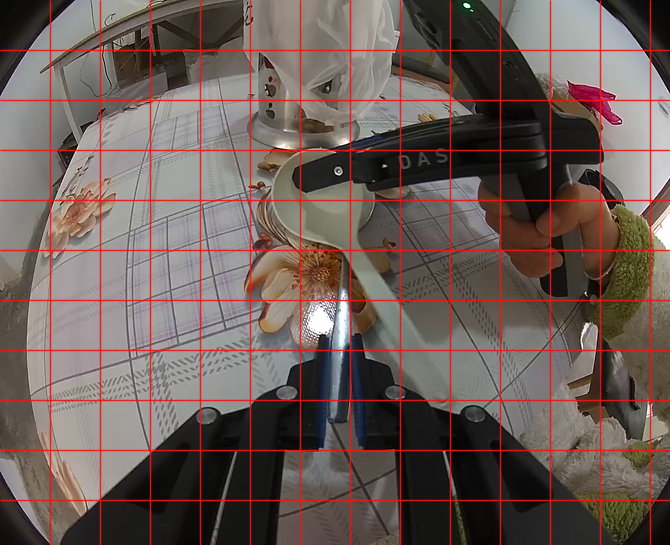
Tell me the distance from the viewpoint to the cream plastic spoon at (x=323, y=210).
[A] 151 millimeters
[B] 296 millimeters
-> [A] 151 millimeters
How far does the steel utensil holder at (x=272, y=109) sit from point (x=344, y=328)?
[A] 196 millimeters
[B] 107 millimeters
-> [A] 196 millimeters
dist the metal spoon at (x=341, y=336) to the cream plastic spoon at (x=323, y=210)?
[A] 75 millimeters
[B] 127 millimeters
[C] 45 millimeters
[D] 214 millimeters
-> [A] 75 millimeters
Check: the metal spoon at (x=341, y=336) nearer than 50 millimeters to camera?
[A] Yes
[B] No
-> [B] No
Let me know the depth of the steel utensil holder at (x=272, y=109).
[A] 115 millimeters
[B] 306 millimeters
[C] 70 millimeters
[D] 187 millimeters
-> [D] 187 millimeters
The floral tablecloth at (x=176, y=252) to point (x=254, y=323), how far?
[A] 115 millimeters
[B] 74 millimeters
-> [B] 74 millimeters
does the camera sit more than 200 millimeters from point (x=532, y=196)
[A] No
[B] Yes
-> [A] No
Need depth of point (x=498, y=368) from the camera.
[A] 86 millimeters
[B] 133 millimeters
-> [B] 133 millimeters
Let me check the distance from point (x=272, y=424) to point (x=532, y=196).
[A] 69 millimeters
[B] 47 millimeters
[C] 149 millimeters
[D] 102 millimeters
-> [C] 149 millimeters
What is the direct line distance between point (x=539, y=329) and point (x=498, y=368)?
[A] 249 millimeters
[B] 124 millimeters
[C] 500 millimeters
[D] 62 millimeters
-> [D] 62 millimeters
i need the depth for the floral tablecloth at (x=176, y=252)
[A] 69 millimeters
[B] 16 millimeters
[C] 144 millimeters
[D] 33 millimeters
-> [C] 144 millimeters
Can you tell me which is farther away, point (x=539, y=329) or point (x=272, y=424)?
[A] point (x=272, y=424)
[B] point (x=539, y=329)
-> [B] point (x=539, y=329)
